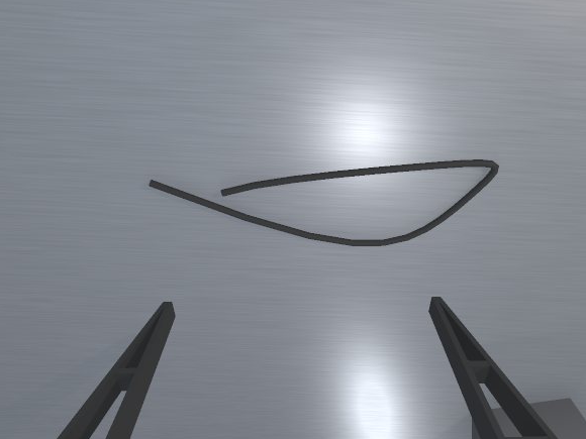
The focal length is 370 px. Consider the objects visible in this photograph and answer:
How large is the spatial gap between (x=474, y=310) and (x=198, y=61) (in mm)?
241

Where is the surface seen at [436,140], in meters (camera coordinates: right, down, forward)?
(0.080, -0.044, 0.202)

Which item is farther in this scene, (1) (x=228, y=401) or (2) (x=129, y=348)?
(1) (x=228, y=401)

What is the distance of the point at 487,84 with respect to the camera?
0.612 feet

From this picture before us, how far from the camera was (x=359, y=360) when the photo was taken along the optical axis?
11.37 inches

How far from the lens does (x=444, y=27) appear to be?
0.572 ft

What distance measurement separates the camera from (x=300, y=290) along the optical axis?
25.5 centimetres

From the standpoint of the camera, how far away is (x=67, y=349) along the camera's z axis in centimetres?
28.7

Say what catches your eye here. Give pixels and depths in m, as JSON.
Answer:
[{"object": "block", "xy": [560, 423], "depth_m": 0.294}]

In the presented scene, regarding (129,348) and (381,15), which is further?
(381,15)

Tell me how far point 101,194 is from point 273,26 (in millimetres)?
137

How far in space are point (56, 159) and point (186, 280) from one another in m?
0.10

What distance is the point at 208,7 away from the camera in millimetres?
173

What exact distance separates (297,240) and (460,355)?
136 mm

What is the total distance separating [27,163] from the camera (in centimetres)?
21.3

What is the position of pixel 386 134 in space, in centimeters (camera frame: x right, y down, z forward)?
(5.1, -4.6, 20.1)

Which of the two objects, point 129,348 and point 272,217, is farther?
point 272,217

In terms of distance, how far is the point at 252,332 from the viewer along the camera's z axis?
0.28 m
